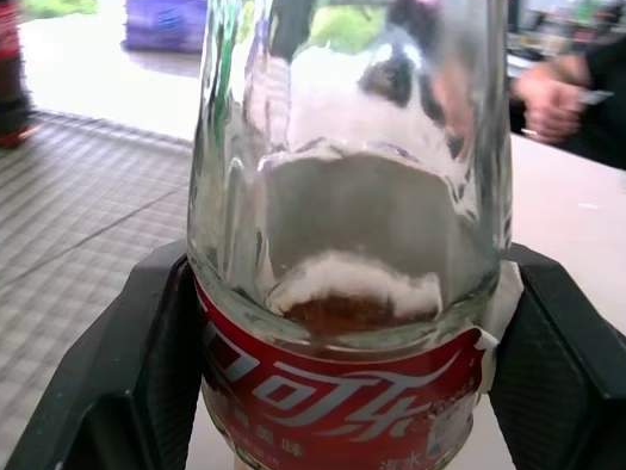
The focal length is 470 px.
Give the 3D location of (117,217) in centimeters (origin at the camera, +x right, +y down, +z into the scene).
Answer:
(-11.9, -1.0, 27.9)

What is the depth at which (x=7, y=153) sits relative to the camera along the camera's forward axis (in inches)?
12.25

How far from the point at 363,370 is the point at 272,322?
0.014 metres

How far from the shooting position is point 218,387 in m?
0.074

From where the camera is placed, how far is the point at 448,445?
7.8 cm

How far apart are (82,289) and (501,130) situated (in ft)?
0.706

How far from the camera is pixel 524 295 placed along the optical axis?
0.072 meters

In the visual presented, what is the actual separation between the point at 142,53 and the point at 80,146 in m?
0.277

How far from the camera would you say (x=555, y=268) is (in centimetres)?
7.6

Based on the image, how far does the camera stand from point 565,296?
7.0 cm

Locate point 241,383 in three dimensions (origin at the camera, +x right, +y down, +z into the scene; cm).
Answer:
(-1.1, 2.2, 6.9)

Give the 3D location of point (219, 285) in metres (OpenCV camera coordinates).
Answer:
(-0.013, 0.007, 0.067)

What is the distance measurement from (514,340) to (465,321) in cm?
1.2

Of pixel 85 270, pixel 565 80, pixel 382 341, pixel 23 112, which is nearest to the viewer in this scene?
pixel 382 341

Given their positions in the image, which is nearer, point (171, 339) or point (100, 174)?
point (171, 339)

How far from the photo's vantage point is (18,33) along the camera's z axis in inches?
11.38

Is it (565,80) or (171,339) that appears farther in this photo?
(565,80)

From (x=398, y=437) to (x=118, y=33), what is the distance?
0.608m

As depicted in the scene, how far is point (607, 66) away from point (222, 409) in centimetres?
99.9

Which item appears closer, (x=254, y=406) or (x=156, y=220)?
(x=254, y=406)

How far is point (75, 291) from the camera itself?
22.3 cm

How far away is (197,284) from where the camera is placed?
0.072m

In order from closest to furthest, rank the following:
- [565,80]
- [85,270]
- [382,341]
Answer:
1. [382,341]
2. [85,270]
3. [565,80]
